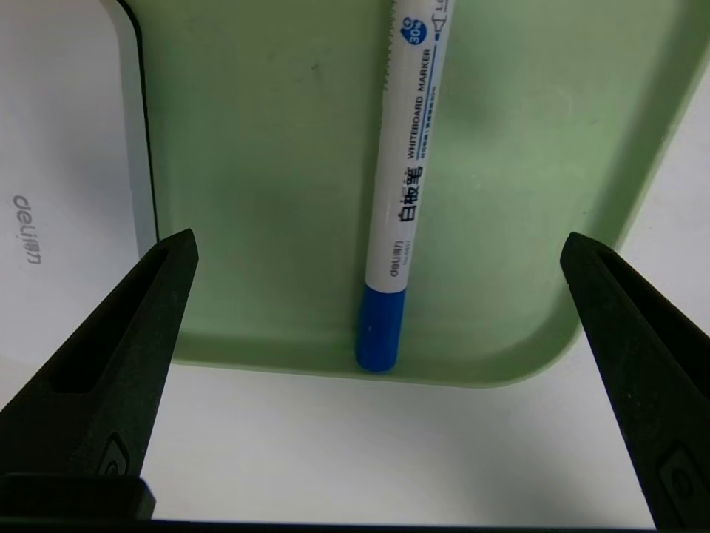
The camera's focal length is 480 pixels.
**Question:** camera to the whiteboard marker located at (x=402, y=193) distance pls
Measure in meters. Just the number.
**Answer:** 0.151

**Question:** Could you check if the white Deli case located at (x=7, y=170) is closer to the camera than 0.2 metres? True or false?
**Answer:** True.

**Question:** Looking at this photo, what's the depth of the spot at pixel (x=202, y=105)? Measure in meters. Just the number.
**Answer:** 0.150

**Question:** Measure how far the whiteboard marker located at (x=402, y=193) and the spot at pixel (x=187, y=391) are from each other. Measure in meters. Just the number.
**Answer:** 0.136

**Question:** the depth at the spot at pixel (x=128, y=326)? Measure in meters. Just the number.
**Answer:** 0.084

